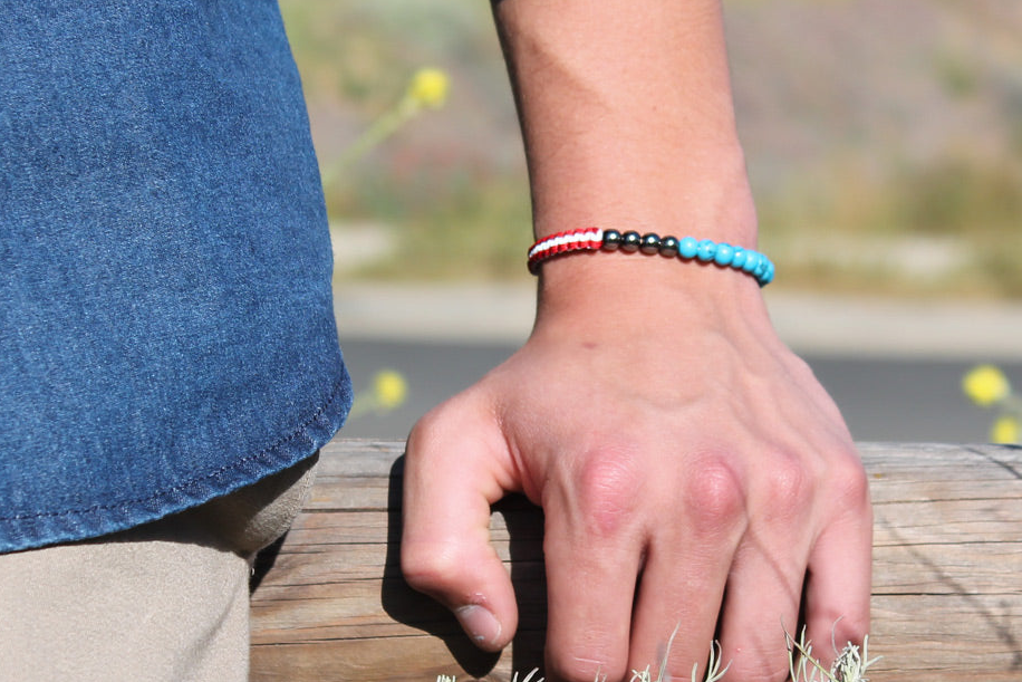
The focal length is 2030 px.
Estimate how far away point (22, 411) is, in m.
0.51
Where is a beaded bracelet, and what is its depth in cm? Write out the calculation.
Location: (649, 245)
Edge pixels: (534, 242), (773, 263)
Span in the image = √((773 − 534)² + (263 − 242)²) = 240 px
Physical span ≈ 7.3 cm
Distance from the camera = focal length × physical span ÷ span in the image = 2030 × 7.3 ÷ 240 = 61.7 cm
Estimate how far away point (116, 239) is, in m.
0.53
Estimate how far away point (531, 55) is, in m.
0.64
